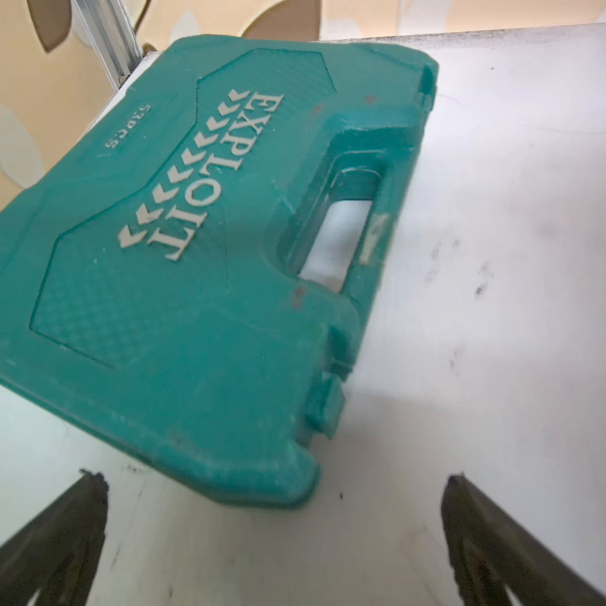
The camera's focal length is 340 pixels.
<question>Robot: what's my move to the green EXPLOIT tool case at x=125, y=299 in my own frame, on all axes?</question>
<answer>Left: 5.9 cm, up: 2.8 cm, forward: 5.8 cm.</answer>
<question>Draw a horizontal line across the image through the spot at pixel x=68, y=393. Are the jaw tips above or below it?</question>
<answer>Below.</answer>
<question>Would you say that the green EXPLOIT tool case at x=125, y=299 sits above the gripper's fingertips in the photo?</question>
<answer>Yes.</answer>
